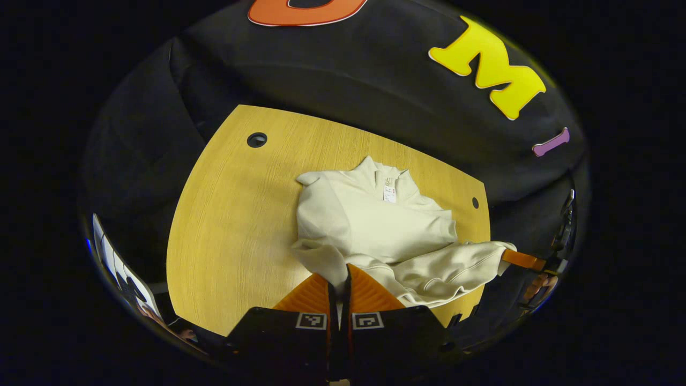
depth of pixel (240, 82)
Report lengths in inches. Round it.
=> 9 inches.
What's the range from the camera to pixel (335, 82), in inches? Round it.
=> 9 inches.
What's the distance to pixel (388, 83) from the camera position, in inches? Round it.
=> 9 inches.
What's the depth of pixel (360, 74) in this frame, in inches? Round it.
=> 8 inches.
What's the camera depth reading for pixel (220, 88), in inches? Round it.
=> 9 inches.
Range to pixel (288, 71), in inches? Round it.
=> 9 inches.
What's the spatial distance between pixel (360, 74) and pixel (335, 82), in inches? Round it.
=> 2 inches.
How far is it from pixel (388, 83) over to pixel (220, 88), in inches? Round it.
=> 14 inches.
